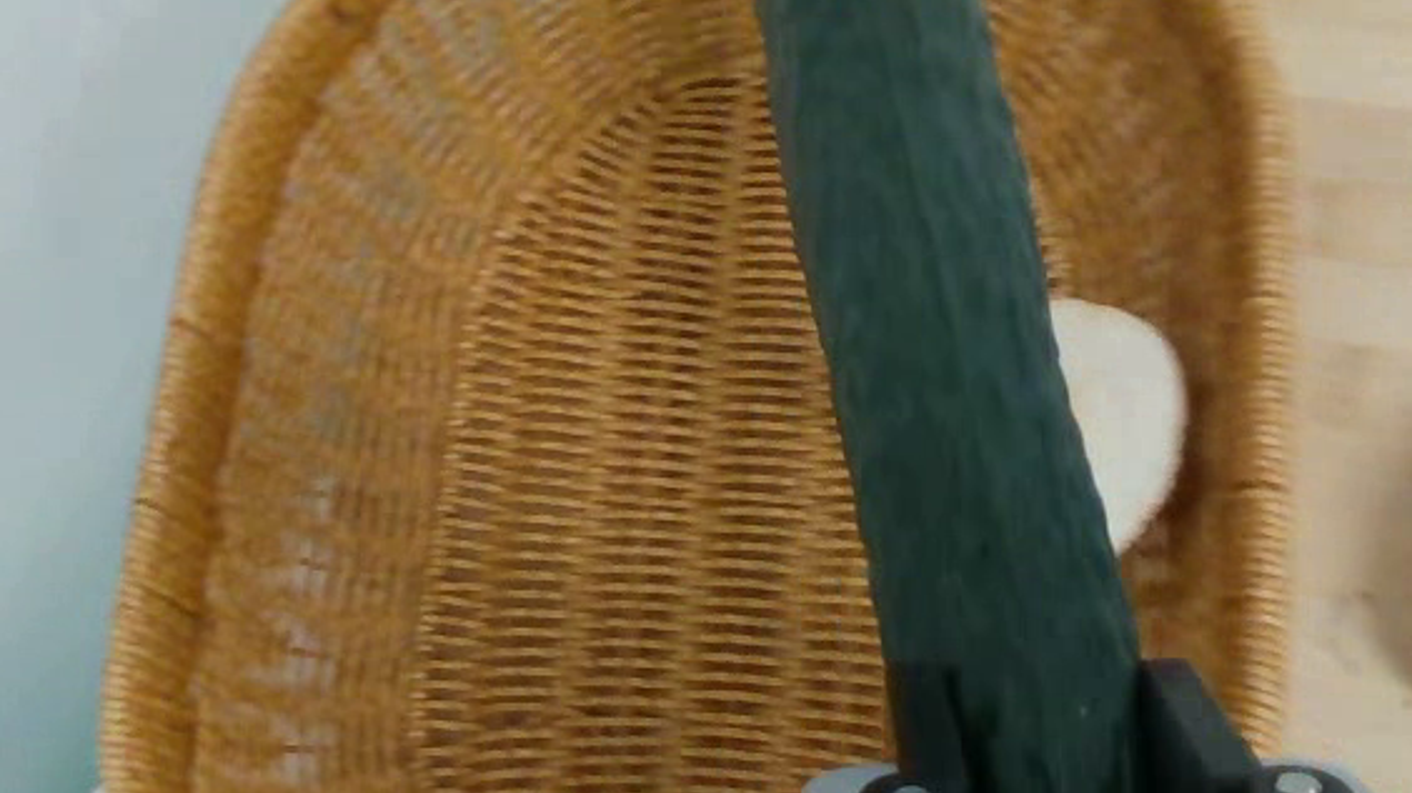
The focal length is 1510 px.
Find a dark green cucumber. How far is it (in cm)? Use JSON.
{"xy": [992, 564], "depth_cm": 18.5}
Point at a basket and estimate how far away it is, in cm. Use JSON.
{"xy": [496, 584], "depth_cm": 40.5}
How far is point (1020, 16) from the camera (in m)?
0.407
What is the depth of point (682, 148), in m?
0.429
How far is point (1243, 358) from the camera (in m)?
0.330
